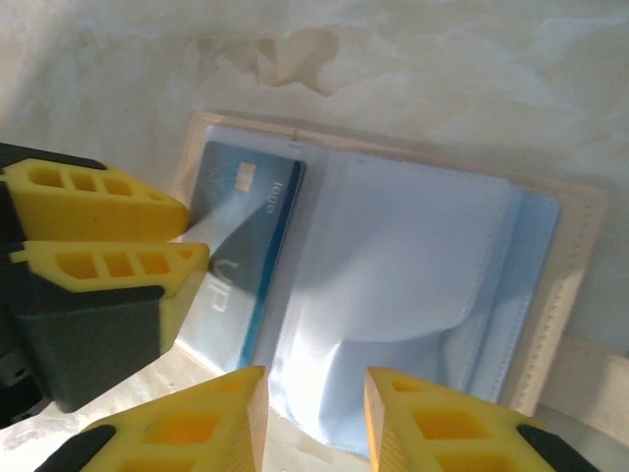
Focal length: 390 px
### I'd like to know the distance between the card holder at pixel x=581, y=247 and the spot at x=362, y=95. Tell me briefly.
It comes to 9 centimetres.

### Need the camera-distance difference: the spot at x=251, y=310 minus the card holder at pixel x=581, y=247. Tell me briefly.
It's 4 centimetres deeper.

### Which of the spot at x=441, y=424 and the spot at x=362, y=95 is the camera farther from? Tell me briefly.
the spot at x=362, y=95

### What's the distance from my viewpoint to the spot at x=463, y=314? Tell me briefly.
That's 11 centimetres.

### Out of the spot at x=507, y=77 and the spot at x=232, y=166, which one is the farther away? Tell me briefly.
I'd go with the spot at x=232, y=166.

